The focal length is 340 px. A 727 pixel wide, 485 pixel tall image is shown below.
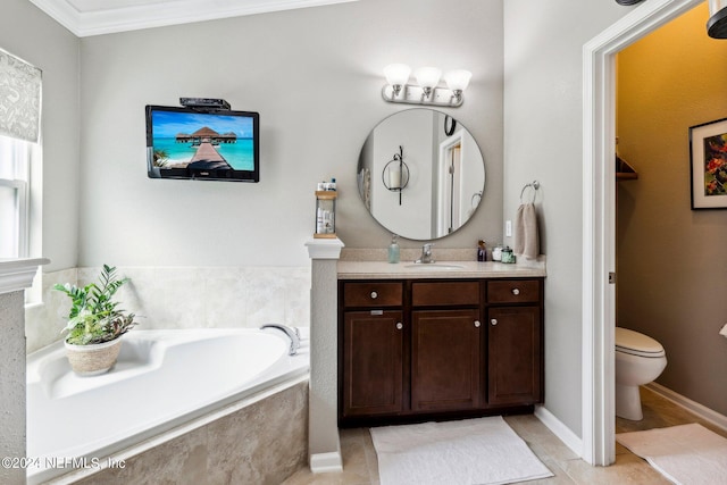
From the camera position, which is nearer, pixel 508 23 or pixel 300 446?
pixel 300 446

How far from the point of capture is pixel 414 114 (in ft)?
8.27

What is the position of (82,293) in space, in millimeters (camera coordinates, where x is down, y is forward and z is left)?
(296, 1938, 1626)

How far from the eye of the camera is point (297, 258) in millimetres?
2404

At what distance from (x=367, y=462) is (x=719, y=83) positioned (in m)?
3.02

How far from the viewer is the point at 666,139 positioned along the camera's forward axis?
2357 mm

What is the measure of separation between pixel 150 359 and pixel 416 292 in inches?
65.5

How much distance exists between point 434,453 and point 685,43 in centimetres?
305

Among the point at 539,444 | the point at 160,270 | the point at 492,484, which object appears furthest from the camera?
the point at 160,270

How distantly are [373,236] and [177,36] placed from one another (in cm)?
191

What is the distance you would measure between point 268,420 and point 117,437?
1.87 ft

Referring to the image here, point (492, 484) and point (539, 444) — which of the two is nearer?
point (492, 484)

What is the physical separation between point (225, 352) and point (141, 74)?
1.93 meters

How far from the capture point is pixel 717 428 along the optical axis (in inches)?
77.7

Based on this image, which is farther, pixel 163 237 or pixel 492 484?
pixel 163 237

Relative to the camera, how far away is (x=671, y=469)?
1.63m

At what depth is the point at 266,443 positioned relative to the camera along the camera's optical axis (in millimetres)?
1486

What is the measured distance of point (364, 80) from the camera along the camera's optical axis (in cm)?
246

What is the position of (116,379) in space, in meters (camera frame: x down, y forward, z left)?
(0.74, 1.80, 1.33)

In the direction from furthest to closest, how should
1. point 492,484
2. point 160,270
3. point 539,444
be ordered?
1. point 160,270
2. point 539,444
3. point 492,484

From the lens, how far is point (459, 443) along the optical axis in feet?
6.12

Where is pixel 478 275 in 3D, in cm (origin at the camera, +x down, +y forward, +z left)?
(20, 201, -69)

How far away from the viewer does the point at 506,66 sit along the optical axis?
2.57m
